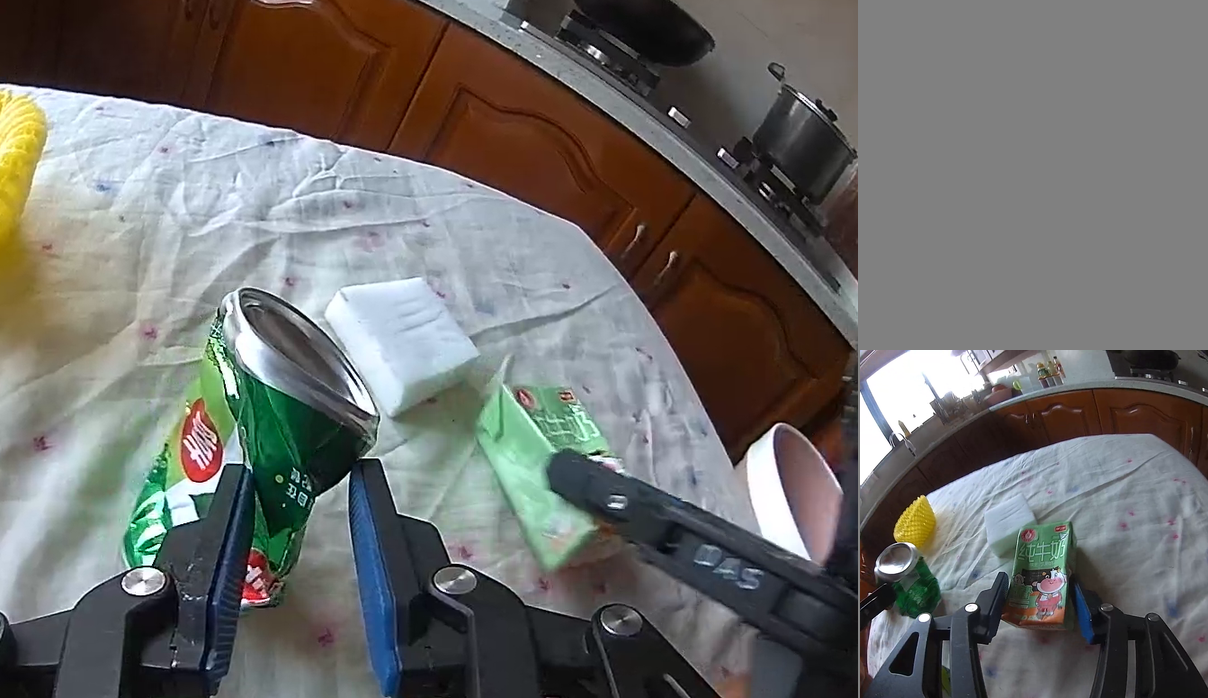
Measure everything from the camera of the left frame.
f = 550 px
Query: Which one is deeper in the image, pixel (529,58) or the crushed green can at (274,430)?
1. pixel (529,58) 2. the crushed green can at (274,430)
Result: 1. pixel (529,58)
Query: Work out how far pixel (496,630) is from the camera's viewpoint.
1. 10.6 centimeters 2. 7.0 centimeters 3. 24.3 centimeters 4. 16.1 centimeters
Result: 2. 7.0 centimeters
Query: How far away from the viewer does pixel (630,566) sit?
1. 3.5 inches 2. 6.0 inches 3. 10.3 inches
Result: 3. 10.3 inches
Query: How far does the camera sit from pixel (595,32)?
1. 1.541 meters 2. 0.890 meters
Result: 2. 0.890 meters
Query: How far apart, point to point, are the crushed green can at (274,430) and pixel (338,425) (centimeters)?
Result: 1.3 centimeters.
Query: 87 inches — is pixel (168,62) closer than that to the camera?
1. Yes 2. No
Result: 1. Yes
